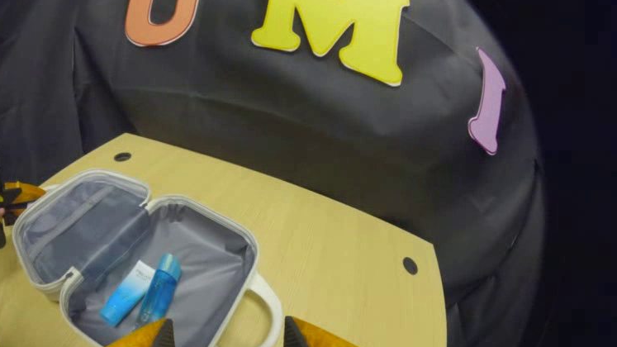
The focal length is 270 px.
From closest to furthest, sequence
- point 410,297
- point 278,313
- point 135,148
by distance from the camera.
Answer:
point 278,313
point 410,297
point 135,148

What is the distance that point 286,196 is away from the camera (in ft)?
2.188

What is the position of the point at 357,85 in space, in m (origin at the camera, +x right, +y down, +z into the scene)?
(0.127, -0.237, 0.611)

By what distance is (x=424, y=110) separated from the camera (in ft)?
2.004

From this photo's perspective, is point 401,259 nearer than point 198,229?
No

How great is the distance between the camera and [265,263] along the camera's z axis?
46.0cm

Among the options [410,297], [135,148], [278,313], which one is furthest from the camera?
[135,148]

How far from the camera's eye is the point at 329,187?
743 millimetres

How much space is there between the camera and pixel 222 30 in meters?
0.579

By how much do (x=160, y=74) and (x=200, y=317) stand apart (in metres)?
0.668

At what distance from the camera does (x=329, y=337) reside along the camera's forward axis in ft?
0.367

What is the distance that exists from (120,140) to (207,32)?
448 mm

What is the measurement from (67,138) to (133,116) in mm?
237

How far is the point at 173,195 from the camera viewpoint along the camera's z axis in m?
0.382

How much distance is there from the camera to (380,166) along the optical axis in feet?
2.278

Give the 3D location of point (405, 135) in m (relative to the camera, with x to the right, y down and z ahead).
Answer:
(0.249, -0.116, 0.651)

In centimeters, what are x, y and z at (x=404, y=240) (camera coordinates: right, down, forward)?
(25.4, 17.0, 65.0)

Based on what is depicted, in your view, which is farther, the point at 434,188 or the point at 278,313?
the point at 434,188

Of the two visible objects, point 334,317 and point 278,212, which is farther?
point 278,212

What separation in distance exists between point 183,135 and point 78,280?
0.591m

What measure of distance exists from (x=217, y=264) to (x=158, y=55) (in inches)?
24.22

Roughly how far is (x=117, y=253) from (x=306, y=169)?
528mm

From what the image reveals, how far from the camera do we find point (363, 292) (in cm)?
45.9
